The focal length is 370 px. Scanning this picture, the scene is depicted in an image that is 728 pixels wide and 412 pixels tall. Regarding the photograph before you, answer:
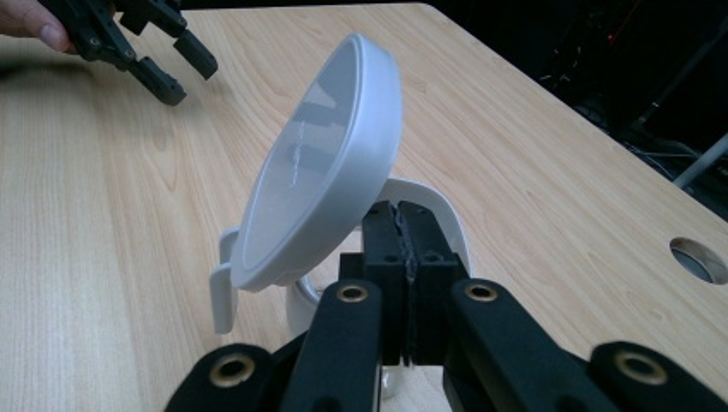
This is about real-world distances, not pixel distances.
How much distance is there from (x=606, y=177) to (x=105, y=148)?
480 millimetres

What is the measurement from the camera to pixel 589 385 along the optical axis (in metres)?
0.049

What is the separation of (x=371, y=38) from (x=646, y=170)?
37.9 cm

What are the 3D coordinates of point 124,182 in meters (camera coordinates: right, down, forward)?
(-0.184, -0.018, 0.286)

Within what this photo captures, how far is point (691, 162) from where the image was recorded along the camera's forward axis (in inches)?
61.65

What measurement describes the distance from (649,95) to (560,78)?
1.158 feet

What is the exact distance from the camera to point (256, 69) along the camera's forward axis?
1.388 feet

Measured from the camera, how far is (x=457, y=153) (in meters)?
0.379

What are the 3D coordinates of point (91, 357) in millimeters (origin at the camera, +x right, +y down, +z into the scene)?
(-149, 84, 203)

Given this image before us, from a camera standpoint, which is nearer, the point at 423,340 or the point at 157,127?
the point at 423,340

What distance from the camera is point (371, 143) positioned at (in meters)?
0.080

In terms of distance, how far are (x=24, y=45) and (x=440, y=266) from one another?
1.640 ft

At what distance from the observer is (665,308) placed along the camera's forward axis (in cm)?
29.0

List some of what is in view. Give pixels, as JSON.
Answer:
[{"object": "lid", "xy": [332, 162]}]

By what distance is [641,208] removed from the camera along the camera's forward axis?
0.368m

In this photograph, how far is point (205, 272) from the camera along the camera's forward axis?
24.8 cm

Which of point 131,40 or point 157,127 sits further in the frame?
point 131,40

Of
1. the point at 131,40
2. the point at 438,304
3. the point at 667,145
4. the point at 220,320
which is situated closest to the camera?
the point at 438,304
